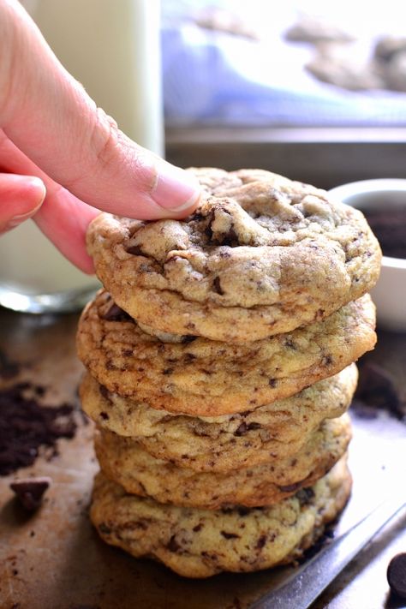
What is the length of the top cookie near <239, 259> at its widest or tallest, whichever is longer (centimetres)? approx. 7.0 cm
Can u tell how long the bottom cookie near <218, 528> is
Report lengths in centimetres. approx. 6.4 cm
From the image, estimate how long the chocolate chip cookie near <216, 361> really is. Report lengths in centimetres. approx. 7.1 cm
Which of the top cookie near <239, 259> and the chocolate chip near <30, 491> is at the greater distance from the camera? the chocolate chip
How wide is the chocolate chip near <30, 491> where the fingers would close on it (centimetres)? approx. 1.1 cm
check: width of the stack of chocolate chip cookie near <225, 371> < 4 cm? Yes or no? no
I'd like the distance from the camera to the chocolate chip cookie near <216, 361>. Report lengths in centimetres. approx. 27.1 cm
